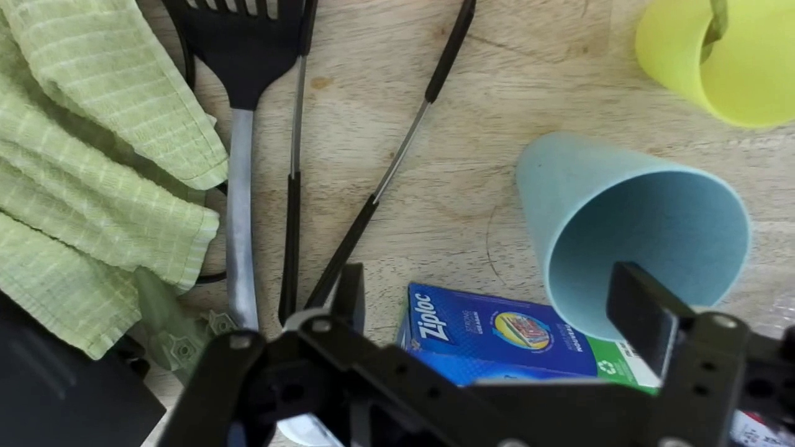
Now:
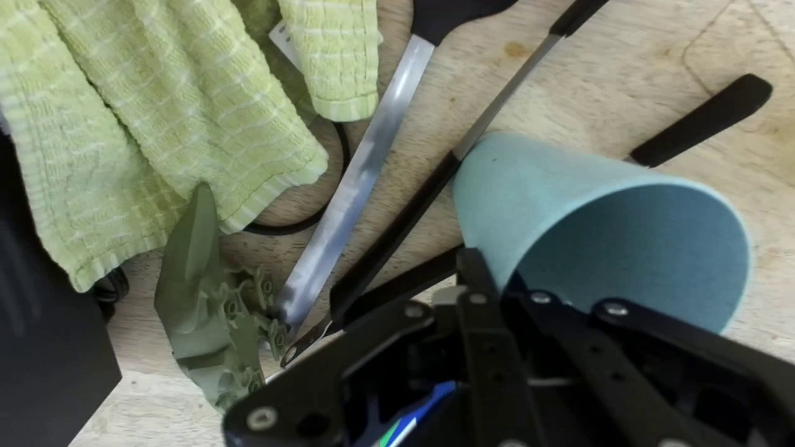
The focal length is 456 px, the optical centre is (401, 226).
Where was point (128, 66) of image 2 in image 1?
[54, 210]
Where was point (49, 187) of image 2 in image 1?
[38, 301]
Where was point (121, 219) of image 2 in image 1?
[109, 303]
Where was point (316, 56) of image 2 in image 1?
[161, 156]
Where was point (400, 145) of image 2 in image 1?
[277, 184]
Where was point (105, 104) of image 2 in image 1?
[52, 238]
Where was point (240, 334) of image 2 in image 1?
hidden
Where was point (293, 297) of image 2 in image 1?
[247, 321]
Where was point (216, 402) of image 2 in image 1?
hidden
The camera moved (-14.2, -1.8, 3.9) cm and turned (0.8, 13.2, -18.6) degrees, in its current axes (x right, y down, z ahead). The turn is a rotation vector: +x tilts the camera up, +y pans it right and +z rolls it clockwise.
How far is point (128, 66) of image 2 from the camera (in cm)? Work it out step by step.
In image 1: (54, 210)
Lens distortion: small
With the camera's turn undone = (54, 210) rotated by (-0.8, -13.2, 18.6) degrees = (-117, 57)
Disparity in x = -117 - 128 = -245 px
Pixels from centre = -117 - 401 = -518 px
Depth = (focal length * move right - pixels from centre * move ahead) / disparity = (456 * (-14.2) - (-518) * 3.9) / (-245) = (-6475.2 - (-2020.2)) / (-245) = -4455 / (-245) = 18.2 cm
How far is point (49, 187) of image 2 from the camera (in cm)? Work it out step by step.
In image 1: (38, 301)
Lens distortion: small
With the camera's turn undone = (38, 301) rotated by (-0.8, -13.2, 18.6) degrees = (-184, 156)
Disparity in x = -184 - 49 = -233 px
Pixels from centre = -184 - 401 = -585 px
Depth = (focal length * move right - pixels from centre * move ahead) / disparity = (456 * (-14.2) - (-585) * 3.9) / (-233) = (-6475.2 - (-2281.5)) / (-233) = -4193.7 / (-233) = 18.0 cm
